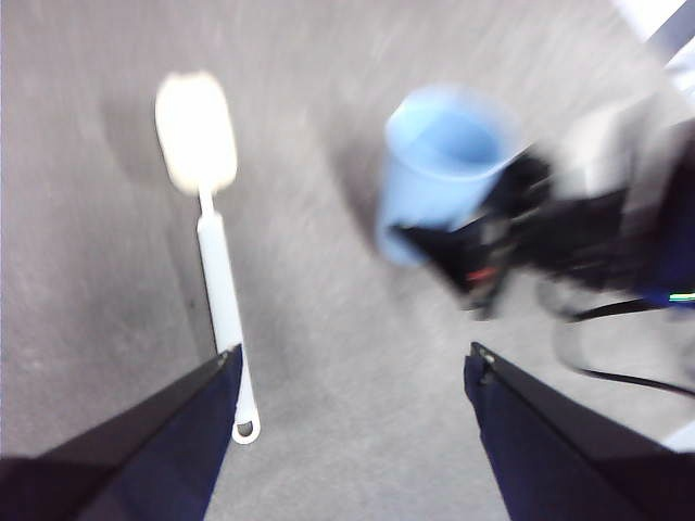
- Which has the lower depth value, point (103, 345) or point (397, 26)?
= point (103, 345)
- Find the distance between the brush at pixel (218, 282) and the camera. Use centimetres. Roughly is fine. Leave out the unit.
= 36
- what is distance of point (471, 50) to the camera
Use centimetres. Roughly is fine. Leave out the unit.
= 66
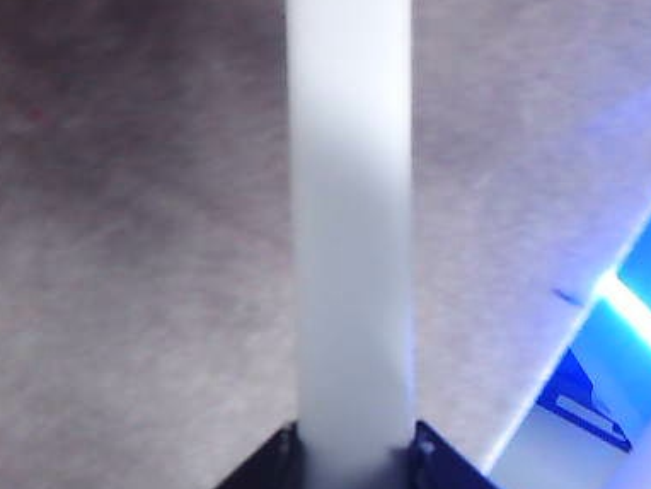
- Which has the lower depth value, point (333, 53) or point (535, 297)?
= point (333, 53)
- Find the distance between point (106, 17) and the camera. Use centimetres. Roughly is fine. Leave out the unit.
= 19
- what is distance of point (166, 389) to the camera
Use centimetres. Roughly is fine. Leave out the unit.
= 21
